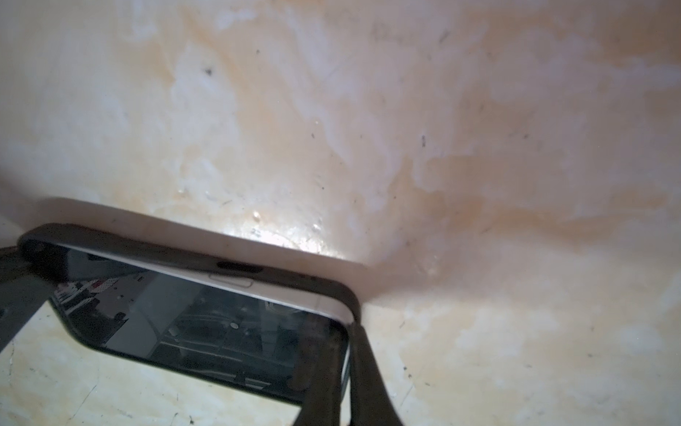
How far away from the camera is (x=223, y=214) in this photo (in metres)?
0.096

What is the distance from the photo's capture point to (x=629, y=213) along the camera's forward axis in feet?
0.238

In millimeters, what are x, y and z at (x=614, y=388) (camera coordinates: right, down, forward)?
(116, 69, 103)

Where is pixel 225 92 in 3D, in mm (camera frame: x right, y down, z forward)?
(-36, -35, 76)

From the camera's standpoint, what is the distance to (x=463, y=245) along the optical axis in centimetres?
8.6

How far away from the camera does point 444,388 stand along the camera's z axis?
119 millimetres

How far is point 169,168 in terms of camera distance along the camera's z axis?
0.297 feet

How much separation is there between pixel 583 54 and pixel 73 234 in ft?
0.612

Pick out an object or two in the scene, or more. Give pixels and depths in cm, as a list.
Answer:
- black phone case [160,250]: 10.5 cm

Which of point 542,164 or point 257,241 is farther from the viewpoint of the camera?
point 257,241

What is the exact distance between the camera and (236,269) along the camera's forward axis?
0.333ft

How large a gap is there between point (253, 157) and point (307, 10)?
1.70 inches

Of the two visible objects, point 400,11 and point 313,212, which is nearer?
point 400,11

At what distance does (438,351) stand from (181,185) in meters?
0.124

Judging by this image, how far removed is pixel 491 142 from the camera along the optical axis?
0.070m

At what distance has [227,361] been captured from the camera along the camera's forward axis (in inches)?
5.07

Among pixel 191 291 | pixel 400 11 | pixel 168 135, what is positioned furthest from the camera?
pixel 191 291

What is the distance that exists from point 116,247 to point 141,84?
0.065m
